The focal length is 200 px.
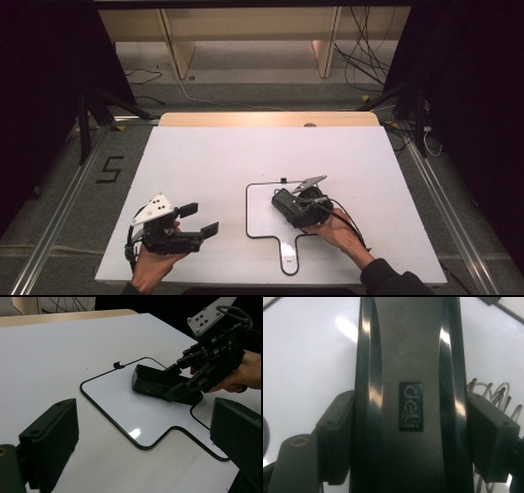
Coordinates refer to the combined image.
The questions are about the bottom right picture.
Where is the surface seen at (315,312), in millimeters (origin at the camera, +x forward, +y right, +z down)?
(138, -55, -58)

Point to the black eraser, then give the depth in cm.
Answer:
(408, 382), 7.9 cm

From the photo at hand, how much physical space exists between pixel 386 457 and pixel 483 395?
7.7 cm

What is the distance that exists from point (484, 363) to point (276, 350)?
136 millimetres

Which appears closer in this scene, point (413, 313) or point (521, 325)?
point (413, 313)

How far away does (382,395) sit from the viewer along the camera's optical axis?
3.08 inches

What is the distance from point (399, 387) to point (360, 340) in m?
0.027

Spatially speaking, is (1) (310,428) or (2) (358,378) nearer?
(2) (358,378)

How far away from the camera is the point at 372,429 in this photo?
0.075m

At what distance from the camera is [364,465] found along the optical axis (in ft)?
0.242

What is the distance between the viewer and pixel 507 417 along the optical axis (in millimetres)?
70

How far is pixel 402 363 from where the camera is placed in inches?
3.16

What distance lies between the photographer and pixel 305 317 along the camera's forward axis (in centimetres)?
13.7

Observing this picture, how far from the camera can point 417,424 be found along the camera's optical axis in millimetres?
76

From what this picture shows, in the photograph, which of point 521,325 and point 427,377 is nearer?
point 427,377

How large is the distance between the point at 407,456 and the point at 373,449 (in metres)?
0.013

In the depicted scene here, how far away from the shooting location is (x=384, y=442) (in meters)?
0.075

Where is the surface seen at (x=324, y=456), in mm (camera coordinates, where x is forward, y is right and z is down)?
(63, -22, 20)
